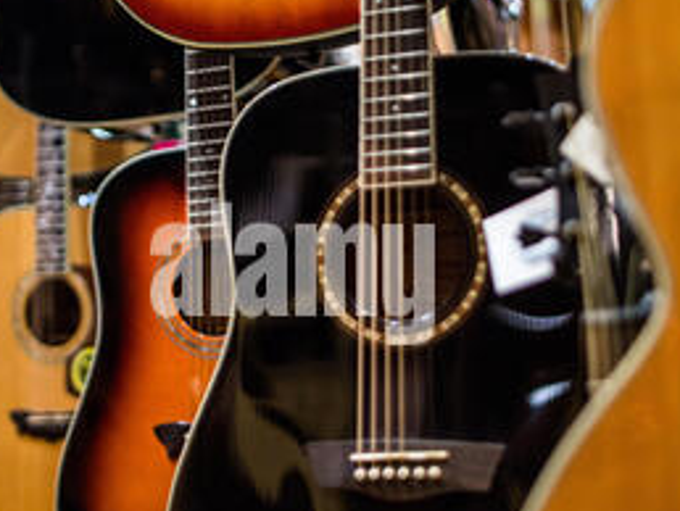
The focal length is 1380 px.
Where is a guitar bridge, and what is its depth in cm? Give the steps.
Location: (407, 467)
Endpoints: (312, 467), (496, 467)
Apparent span = 496 - 312 = 184 px
Real span ~ 13.5 cm
Depth = focal length * real span / apparent span = 1380 * 13.5 / 184 = 101.2 cm
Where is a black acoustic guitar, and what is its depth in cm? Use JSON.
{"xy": [372, 399], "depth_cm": 102.8}
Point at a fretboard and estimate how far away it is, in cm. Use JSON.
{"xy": [396, 53], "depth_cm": 105.4}
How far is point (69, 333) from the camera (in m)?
1.25
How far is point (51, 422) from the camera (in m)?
1.25
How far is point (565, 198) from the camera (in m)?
1.00
